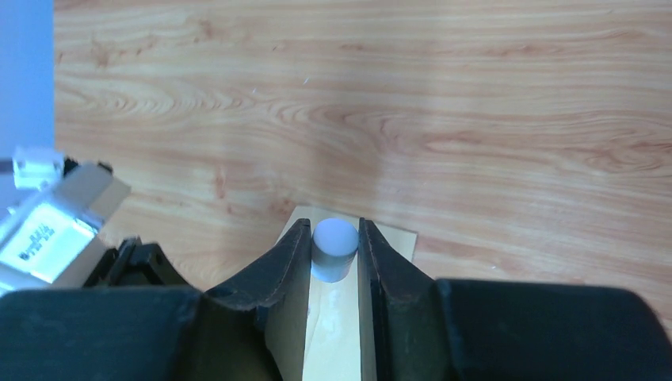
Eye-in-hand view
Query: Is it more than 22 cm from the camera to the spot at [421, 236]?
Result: yes
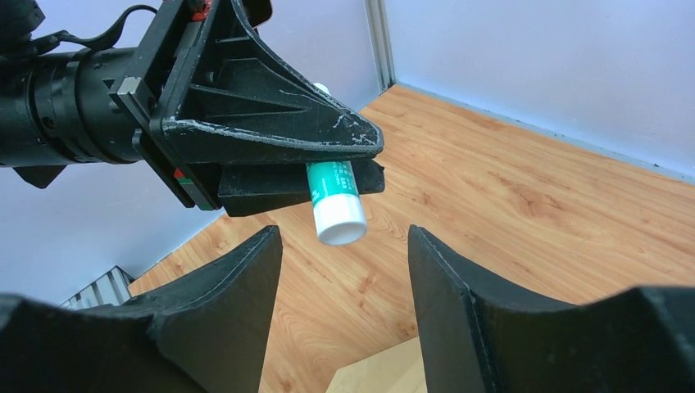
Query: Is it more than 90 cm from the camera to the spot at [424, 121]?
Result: no
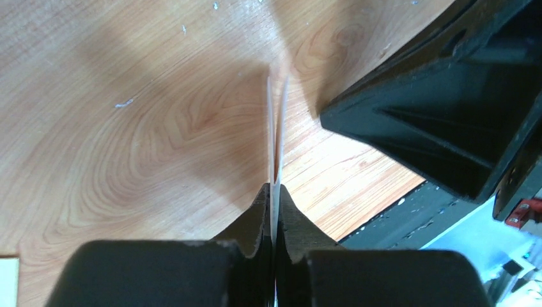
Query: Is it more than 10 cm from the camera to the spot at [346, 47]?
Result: yes
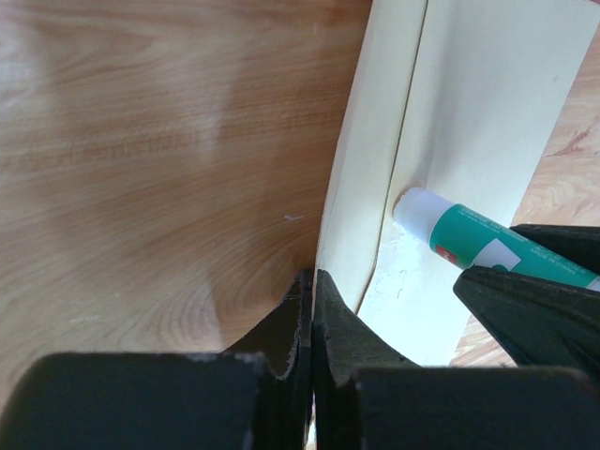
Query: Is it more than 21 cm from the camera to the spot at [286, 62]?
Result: no
